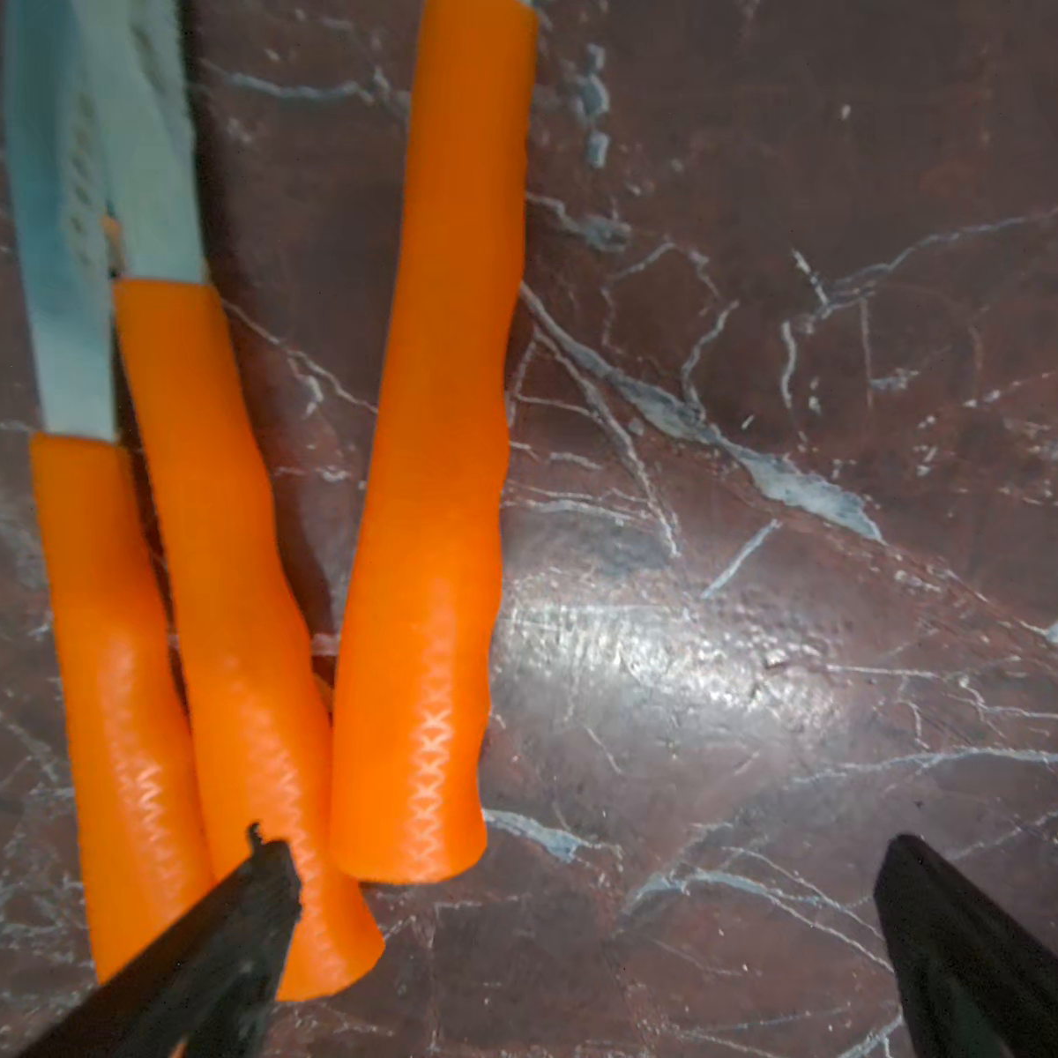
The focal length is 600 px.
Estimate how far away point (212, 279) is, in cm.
9.9
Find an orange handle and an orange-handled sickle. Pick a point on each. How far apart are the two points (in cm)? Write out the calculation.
Orange handle: at (423, 604), depth ≈ 10.5 cm
Orange-handled sickle: at (258, 711), depth ≈ 11.5 cm
Gap in the image plane ≈ 4.0 cm
Depth gap = 11.5 − 10.5 = 1.0 cm
Distance = √(gap in the image plane² + depth gap²) = √(4.0² + 1.0²) = 4.1 cm
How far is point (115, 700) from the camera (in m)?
0.113
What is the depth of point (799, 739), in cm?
14.5
